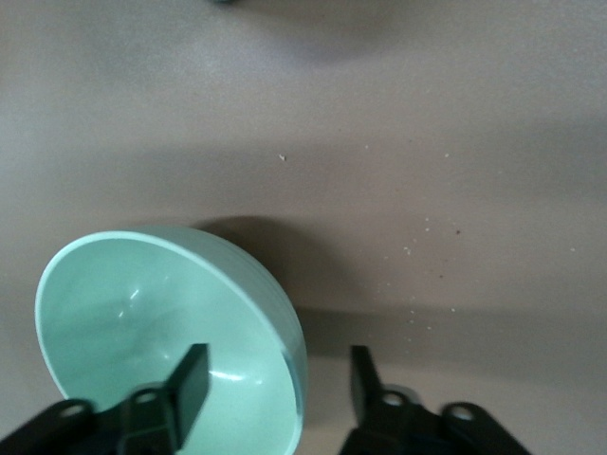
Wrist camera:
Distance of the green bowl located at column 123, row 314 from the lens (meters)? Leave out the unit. 0.209
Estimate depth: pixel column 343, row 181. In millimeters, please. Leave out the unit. 164
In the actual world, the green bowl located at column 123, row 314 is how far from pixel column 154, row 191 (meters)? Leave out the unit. 0.074
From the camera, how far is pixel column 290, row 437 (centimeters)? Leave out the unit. 15.4
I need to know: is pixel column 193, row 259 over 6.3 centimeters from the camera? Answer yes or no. Yes.
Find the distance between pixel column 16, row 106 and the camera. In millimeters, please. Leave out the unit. 202
